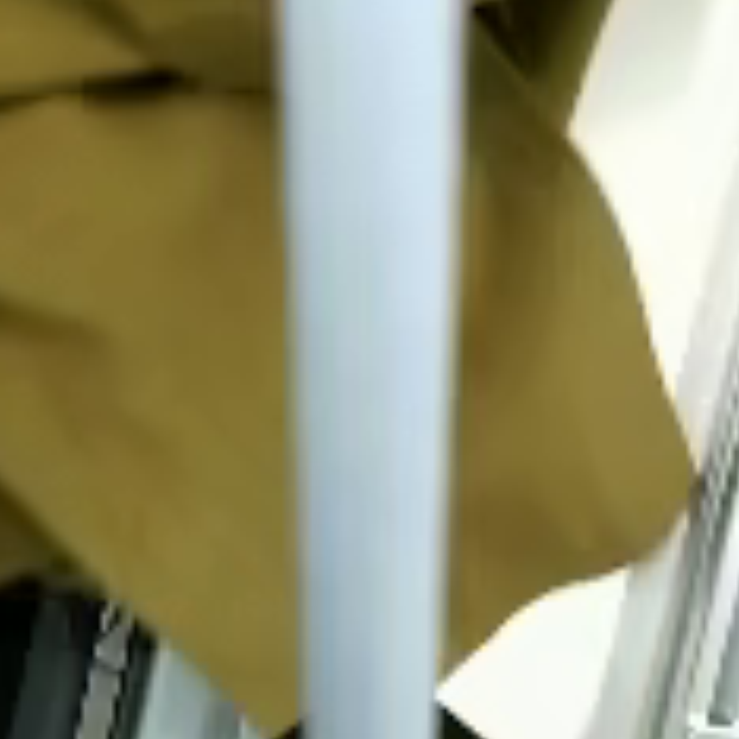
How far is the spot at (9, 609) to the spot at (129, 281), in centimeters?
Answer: They're about 7.7 centimeters apart.
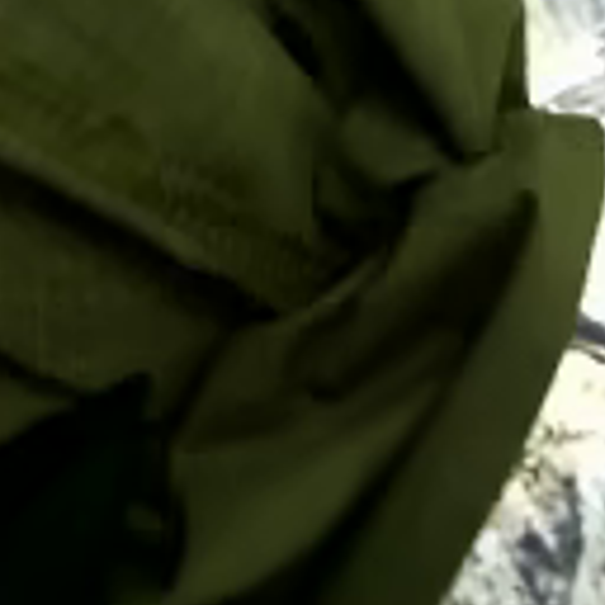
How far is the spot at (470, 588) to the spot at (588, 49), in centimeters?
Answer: They're about 11.3 centimeters apart.
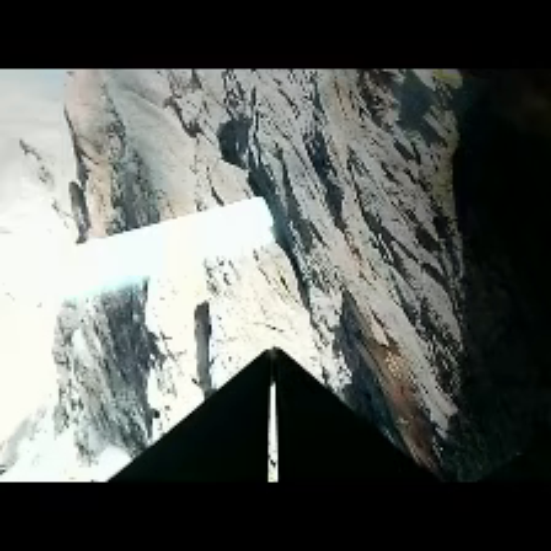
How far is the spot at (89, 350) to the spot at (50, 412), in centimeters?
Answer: They're about 6.2 centimeters apart.
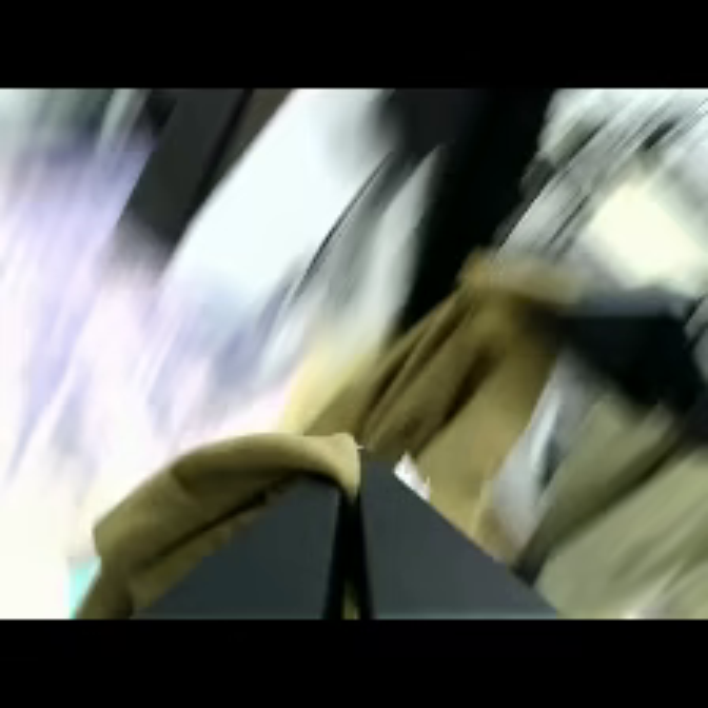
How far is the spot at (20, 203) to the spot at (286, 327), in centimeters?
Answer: They're about 41.7 centimeters apart.
